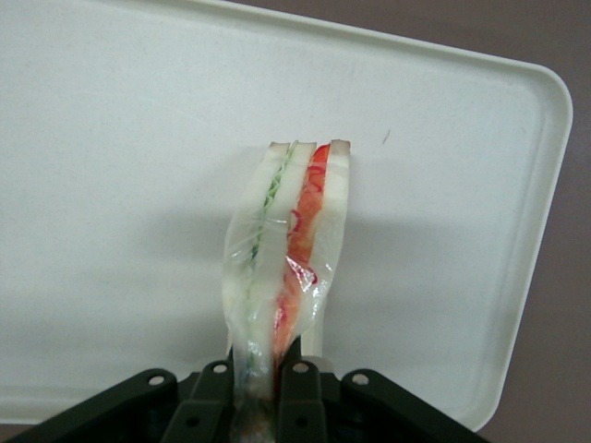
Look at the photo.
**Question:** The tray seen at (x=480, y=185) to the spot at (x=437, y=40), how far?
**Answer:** 95 millimetres.

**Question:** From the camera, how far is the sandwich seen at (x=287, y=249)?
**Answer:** 139 millimetres.

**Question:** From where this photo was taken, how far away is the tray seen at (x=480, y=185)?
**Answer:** 235 millimetres.

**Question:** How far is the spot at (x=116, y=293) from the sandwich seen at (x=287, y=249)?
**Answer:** 143 millimetres.

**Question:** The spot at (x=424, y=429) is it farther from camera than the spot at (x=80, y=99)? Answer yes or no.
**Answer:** No.

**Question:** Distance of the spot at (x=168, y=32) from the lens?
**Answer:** 200 millimetres.

